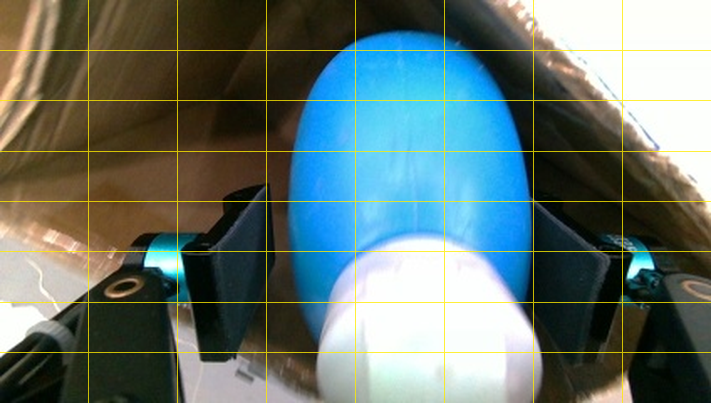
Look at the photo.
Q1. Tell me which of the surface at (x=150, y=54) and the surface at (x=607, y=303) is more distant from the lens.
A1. the surface at (x=150, y=54)

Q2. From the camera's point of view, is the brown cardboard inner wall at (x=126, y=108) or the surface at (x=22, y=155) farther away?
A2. the brown cardboard inner wall at (x=126, y=108)

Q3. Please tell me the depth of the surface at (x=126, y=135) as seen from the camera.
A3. 122 millimeters

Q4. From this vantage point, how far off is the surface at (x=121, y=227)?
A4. 94 millimeters

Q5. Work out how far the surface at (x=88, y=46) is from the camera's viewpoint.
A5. 78 millimeters

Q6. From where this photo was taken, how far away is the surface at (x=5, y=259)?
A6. 255 millimeters

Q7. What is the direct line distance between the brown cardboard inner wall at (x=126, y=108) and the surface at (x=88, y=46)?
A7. 38 millimeters

